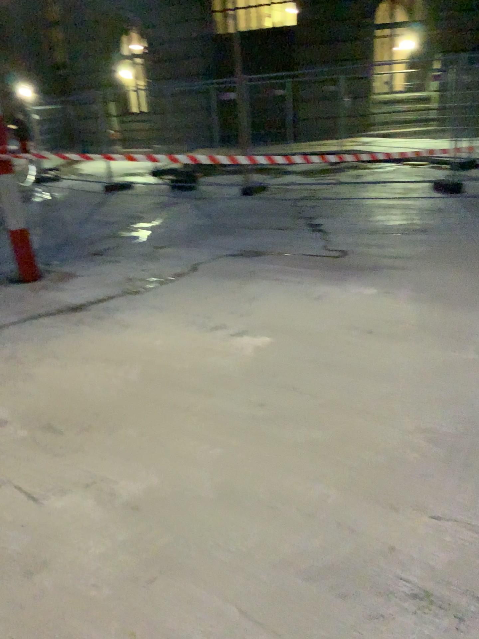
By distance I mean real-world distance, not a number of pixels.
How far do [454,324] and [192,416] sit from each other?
1956mm

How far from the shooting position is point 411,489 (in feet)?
6.72

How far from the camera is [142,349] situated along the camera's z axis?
3.53m

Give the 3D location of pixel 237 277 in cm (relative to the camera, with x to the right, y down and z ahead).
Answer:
(-1, -33, 498)

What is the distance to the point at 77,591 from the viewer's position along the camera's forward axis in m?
1.72

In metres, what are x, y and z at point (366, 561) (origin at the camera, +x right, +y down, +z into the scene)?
(0.42, 0.82, 1.74)

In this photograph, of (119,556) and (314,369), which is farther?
(314,369)

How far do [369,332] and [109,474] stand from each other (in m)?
1.99

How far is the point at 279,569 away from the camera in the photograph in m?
1.74

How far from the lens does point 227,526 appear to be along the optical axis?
1938mm

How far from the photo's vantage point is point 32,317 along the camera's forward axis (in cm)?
428

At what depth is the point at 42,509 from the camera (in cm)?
211

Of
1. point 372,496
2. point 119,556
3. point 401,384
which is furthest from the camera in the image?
point 401,384

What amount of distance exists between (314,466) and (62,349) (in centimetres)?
211

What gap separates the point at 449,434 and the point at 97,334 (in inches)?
97.7

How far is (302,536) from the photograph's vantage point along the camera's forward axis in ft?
6.11

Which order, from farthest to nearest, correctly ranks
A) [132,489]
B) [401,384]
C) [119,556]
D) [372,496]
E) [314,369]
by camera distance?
[314,369] → [401,384] → [132,489] → [372,496] → [119,556]

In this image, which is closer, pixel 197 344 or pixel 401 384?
pixel 401 384

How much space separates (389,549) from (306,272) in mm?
3398

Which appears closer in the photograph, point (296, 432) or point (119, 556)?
point (119, 556)

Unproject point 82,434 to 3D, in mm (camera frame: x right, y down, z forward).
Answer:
(-767, 598, 2604)

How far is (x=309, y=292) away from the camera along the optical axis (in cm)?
442

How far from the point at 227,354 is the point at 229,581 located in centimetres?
176
